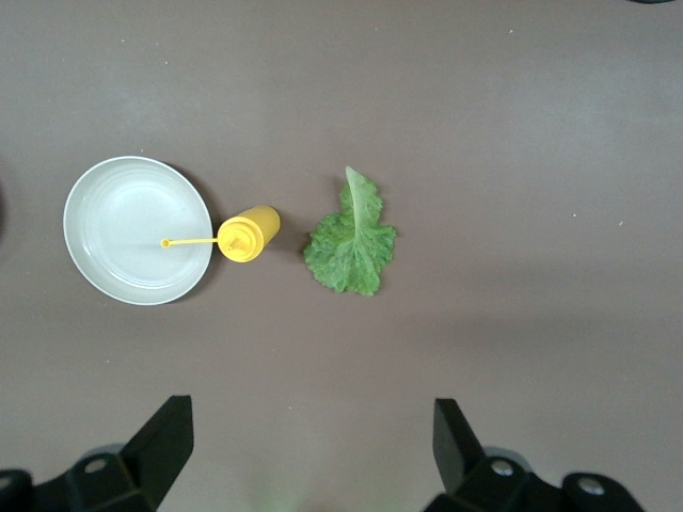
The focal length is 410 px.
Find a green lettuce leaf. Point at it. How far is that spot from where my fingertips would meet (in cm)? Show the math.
Where the fingertips would meet: at (316, 408), depth ≈ 16.4 cm
Green lettuce leaf: at (347, 255), depth ≈ 55.0 cm
Forward = object depth − fingertip depth = 55.0 − 16.4 = 38.6 cm
Right of the fingertips ≈ 1.5 cm
Down from the fingertips ≈ -6.3 cm
Straight-line distance = √(forward² + right² + down²) = √(38.6² + 1.5² + (-6.3)²) = 39.1 cm
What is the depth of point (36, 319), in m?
0.594
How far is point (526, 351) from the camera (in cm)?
59.3
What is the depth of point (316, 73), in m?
0.518
